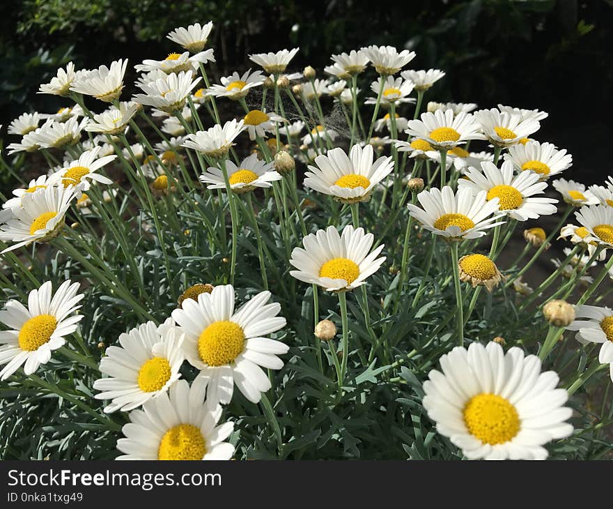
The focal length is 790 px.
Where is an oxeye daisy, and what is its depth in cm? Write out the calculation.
Location: (496, 402)
Endpoints: (426, 381), (571, 427)
Apparent size = sqrt((571 - 426)^2 + (427 - 381)^2) = 152 px
True size: about 4.2 cm
Depth = focal length * true size / apparent size = 790 * 4.2 / 152 = 21.8 cm
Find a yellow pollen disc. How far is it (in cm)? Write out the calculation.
Location: (491, 418)
Endpoints: (465, 405), (517, 432)
Apparent size = sqrt((517 - 465)^2 + (432 - 405)^2) = 59 px
True size: about 1.6 cm
Depth = focal length * true size / apparent size = 790 * 1.6 / 59 = 21.4 cm
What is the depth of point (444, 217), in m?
0.269
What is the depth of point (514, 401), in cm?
22.0
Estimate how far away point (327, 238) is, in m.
0.268
